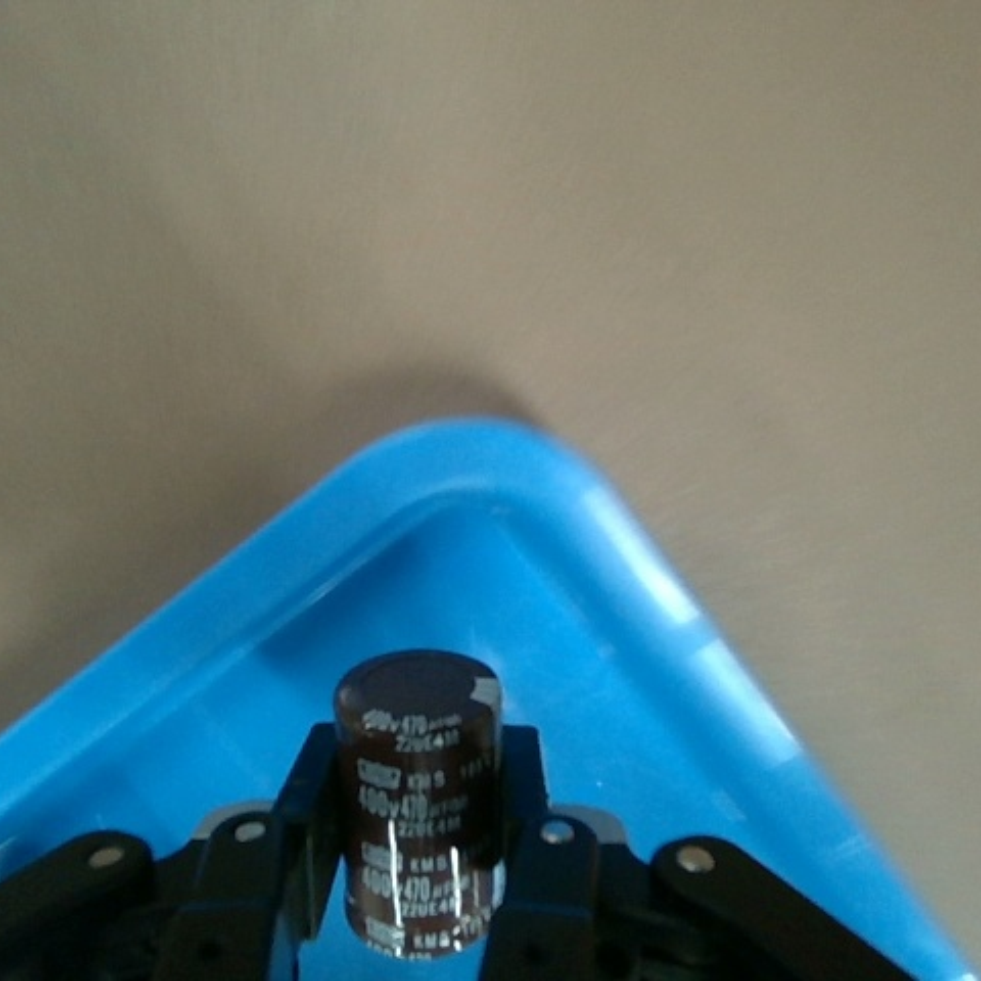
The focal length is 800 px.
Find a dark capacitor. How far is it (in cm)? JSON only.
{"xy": [419, 808], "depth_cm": 12.9}
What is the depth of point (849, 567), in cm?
19.5
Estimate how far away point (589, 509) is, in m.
0.15
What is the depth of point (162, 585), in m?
0.19
